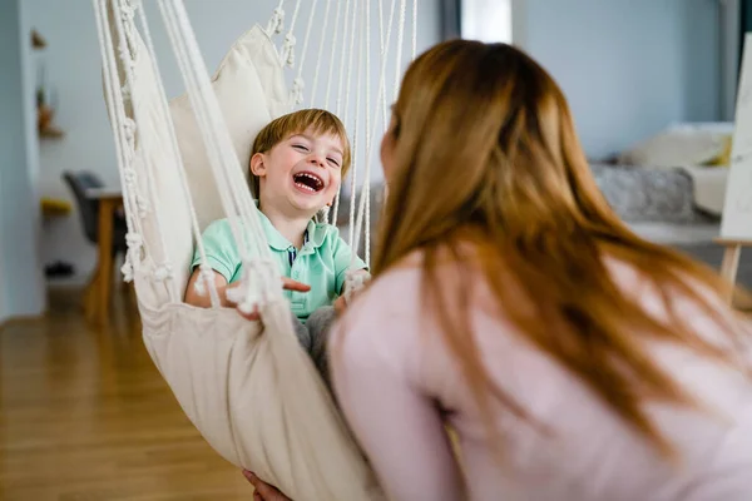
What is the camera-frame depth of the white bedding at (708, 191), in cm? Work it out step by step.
Edge pixels: (717, 166), (717, 216)
Actual size parallel to the image plane ~ 20.5 cm
Size in the image = 216 - 166 = 50 px
Focal length ~ 820 px
Depth = focal length * actual size / size in the image = 820 * 20.5 / 50 = 336.2 cm
